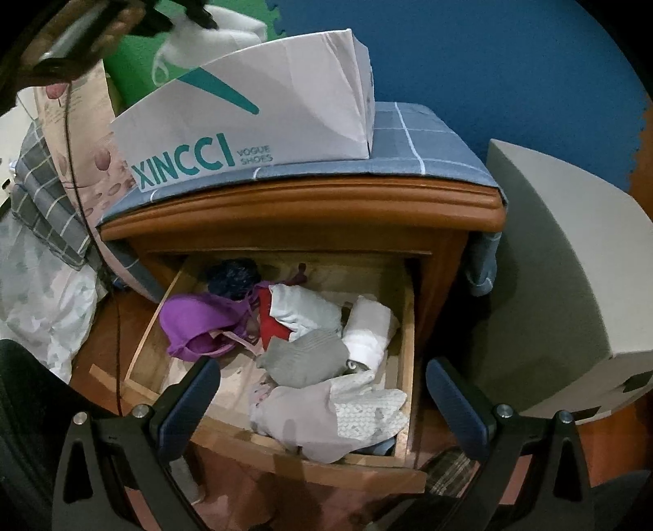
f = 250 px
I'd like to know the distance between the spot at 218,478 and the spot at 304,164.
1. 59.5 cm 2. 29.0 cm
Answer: 1
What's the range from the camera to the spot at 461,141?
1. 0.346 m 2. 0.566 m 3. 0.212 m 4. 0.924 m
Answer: 3
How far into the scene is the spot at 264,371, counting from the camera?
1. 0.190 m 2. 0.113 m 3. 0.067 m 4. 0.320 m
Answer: 4
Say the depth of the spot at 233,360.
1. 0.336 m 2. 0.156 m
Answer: 1
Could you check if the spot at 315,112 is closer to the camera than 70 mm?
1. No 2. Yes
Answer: 1
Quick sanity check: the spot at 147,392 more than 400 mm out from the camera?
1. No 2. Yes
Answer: 1
